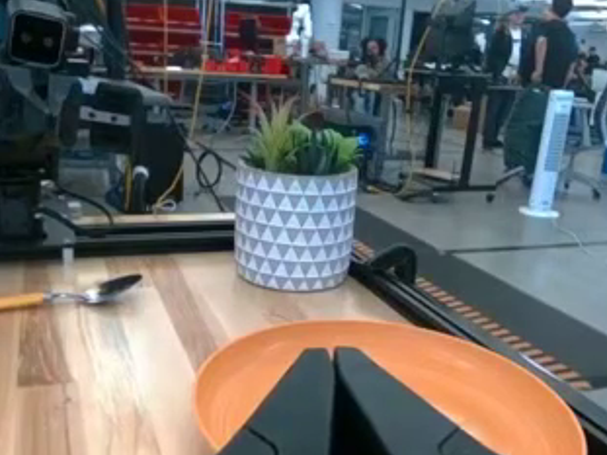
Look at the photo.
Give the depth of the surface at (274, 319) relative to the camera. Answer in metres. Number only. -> 0.59
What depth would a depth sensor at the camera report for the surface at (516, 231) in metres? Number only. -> 4.25
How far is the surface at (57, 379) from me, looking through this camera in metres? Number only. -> 0.45
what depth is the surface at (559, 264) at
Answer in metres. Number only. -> 3.75
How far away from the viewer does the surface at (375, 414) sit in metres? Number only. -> 0.08
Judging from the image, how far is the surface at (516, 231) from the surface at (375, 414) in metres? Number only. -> 4.39
